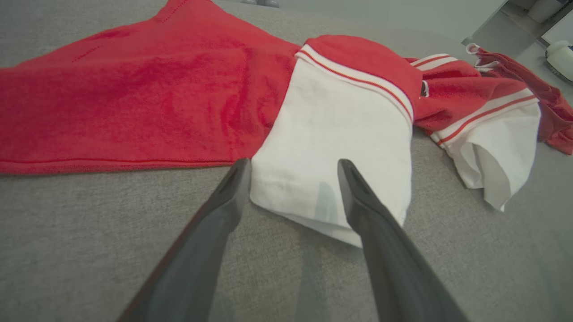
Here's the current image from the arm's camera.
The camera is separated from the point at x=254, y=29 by 19.2 cm.
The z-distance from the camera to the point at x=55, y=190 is 9.7 cm.
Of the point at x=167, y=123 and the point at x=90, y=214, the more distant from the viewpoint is the point at x=167, y=123.
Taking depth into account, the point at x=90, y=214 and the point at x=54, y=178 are 2.6 cm apart.
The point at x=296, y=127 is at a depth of 14.1 cm.
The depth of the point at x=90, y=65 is 11.8 cm.
